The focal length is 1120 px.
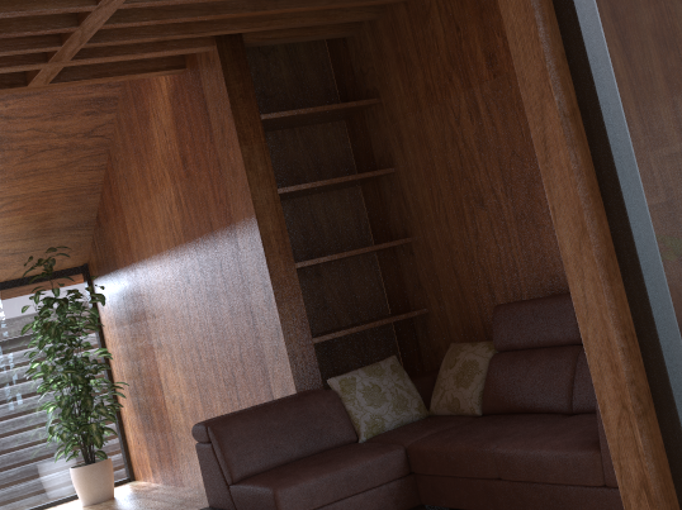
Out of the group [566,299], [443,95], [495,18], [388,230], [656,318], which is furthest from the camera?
[388,230]

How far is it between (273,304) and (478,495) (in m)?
1.61

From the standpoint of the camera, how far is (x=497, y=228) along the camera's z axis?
5.22 m

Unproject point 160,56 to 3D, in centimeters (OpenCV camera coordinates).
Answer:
(-88, -97, 550)

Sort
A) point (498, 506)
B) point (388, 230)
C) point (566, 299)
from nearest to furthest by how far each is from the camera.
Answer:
point (498, 506) → point (566, 299) → point (388, 230)

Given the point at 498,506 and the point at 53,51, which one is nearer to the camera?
the point at 498,506

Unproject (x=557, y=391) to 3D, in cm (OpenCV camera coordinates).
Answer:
(86, 55, 447)

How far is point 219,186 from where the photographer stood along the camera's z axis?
5.82 meters

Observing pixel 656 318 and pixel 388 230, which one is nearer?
pixel 656 318

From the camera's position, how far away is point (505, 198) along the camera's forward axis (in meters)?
5.12

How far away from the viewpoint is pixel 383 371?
5.32 m

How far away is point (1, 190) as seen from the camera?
7.13m

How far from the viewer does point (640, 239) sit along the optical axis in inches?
84.5

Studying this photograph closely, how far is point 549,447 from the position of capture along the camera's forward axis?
12.8ft

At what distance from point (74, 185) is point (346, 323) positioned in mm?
2310

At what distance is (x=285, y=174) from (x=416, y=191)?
75 centimetres

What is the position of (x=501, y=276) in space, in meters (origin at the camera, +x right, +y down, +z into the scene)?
(0.76, 0.10, 5.27)

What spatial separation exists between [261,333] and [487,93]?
1675 millimetres

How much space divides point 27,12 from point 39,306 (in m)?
3.49

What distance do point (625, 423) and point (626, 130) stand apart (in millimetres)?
572

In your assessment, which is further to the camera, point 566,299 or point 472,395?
point 472,395

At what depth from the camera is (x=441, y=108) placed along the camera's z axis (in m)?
5.42

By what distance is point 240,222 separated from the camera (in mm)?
5683
